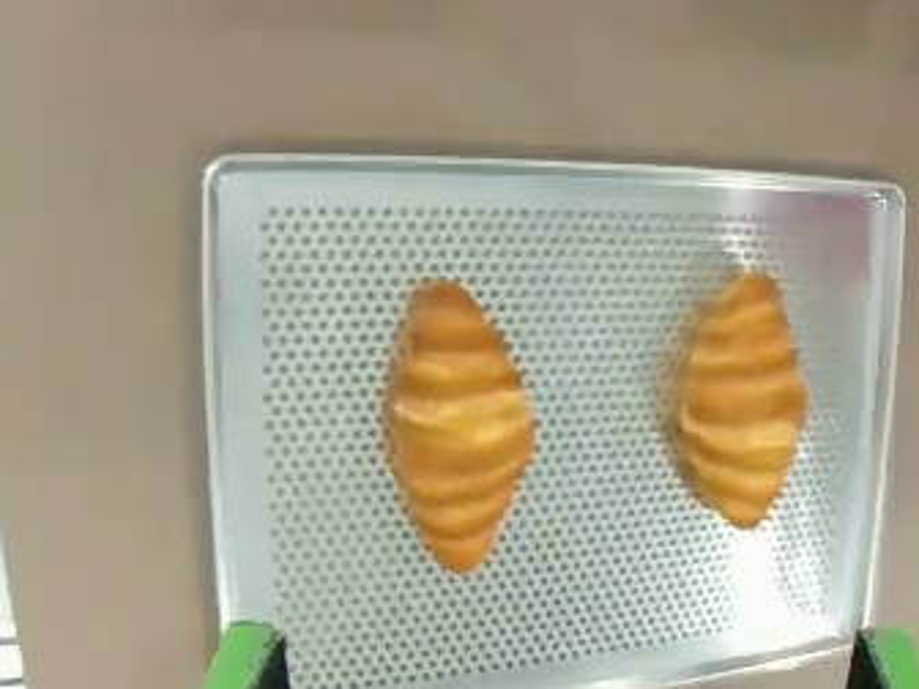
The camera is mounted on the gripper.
Before I pick it up, is the bread located at <463, 427> wider than 0.2 m?
a: Yes
b: No
Answer: b: No
Give the true size of the bread located at <463, 427> along its longest axis.
a: 0.098 m
b: 0.218 m
c: 0.066 m
d: 0.146 m
Answer: d: 0.146 m
The bread located at <463, 427> vs the perforated silver metal baking tray located at <614, 589>, which is nearer the lens?
a: the perforated silver metal baking tray
b: the bread
Answer: b: the bread
